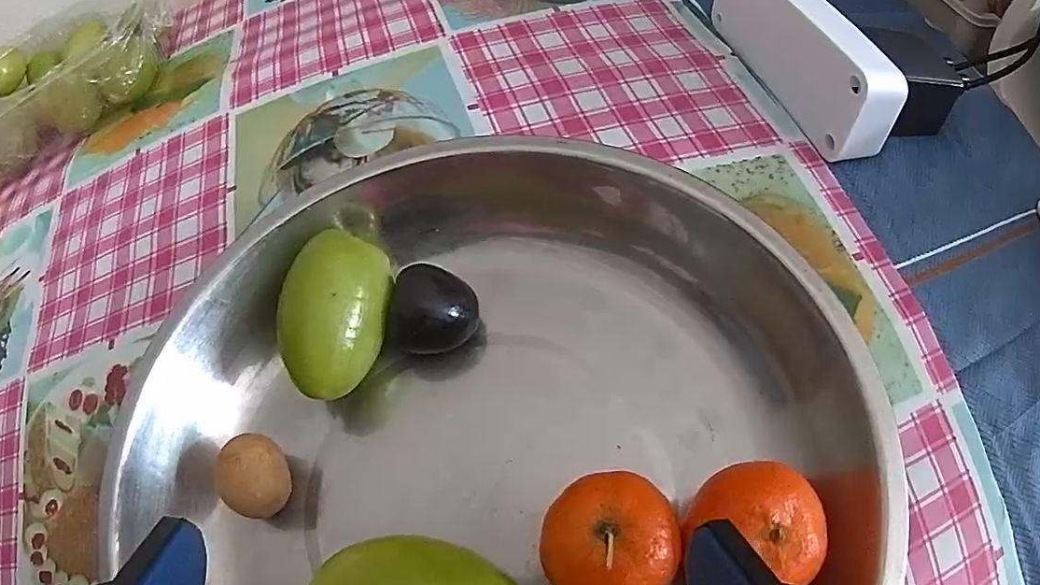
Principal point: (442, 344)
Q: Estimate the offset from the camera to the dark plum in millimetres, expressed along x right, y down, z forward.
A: (-1, -15, 174)
